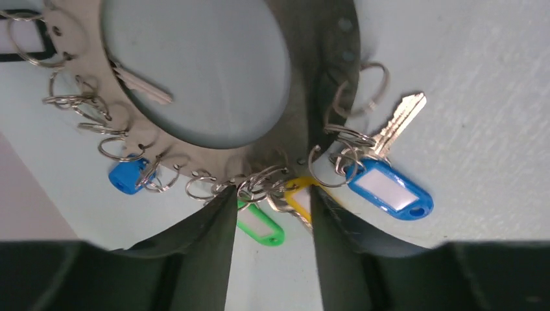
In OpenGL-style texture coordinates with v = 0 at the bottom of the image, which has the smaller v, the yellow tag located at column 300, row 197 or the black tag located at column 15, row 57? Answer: the yellow tag
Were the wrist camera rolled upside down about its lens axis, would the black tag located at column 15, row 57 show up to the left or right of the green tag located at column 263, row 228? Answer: right
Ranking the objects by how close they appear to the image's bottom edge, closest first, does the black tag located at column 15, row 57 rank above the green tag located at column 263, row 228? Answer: no
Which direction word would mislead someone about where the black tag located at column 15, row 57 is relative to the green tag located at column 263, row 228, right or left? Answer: right
